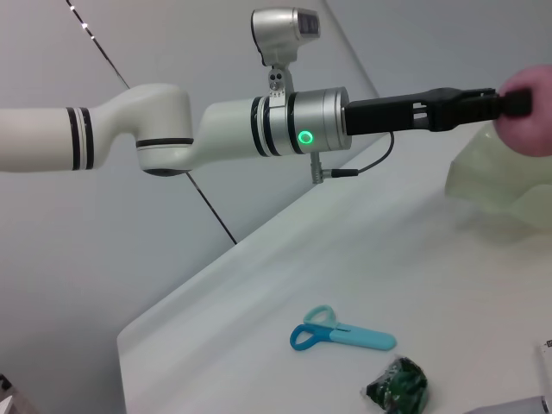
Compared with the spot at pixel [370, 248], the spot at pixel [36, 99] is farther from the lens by 186 millimeters.
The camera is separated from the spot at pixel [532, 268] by 402 millimeters.
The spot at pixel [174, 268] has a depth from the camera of 869 millimeters.
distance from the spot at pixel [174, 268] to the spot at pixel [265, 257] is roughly 196 millimeters
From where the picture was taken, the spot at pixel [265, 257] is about 752 millimeters away.
